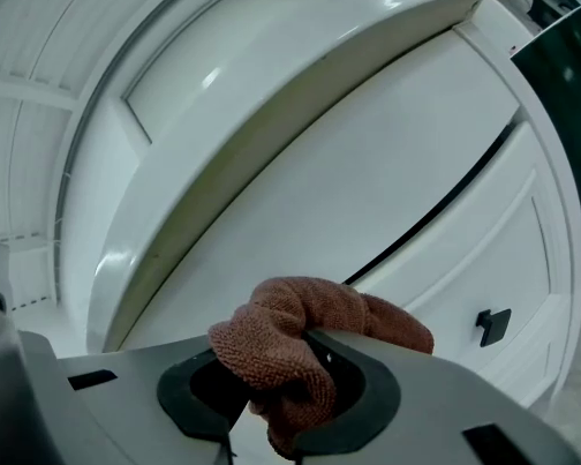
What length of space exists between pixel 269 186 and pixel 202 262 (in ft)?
0.258

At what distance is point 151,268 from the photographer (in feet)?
0.350

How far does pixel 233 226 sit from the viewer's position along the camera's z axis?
118mm

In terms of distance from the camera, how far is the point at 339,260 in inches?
4.28

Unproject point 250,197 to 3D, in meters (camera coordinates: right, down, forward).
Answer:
(-0.026, -0.023, 0.113)

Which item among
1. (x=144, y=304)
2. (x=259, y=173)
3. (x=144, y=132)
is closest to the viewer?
(x=259, y=173)

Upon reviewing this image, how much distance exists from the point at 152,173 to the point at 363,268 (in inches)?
5.63

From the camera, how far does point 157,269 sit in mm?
114

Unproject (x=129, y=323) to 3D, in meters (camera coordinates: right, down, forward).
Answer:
(-0.196, 0.111, 0.148)

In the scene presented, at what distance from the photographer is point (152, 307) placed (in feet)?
0.472

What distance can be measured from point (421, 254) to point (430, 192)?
0.040 m

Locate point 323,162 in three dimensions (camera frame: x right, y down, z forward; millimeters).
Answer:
(21, -43, 104)

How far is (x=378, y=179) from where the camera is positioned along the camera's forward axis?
0.326ft

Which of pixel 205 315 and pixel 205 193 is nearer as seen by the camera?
pixel 205 193

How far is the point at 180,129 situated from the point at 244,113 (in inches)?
1.57

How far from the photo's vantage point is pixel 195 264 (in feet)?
0.416

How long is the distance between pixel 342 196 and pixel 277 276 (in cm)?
6.7

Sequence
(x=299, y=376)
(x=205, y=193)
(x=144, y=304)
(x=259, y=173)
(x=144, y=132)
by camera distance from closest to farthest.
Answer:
(x=299, y=376), (x=205, y=193), (x=259, y=173), (x=144, y=304), (x=144, y=132)

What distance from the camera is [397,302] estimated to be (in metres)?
0.103

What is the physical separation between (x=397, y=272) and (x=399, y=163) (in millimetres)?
68

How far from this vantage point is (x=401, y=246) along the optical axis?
0.335 feet

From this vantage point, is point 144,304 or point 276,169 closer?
point 276,169

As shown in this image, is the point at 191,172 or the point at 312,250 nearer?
the point at 191,172
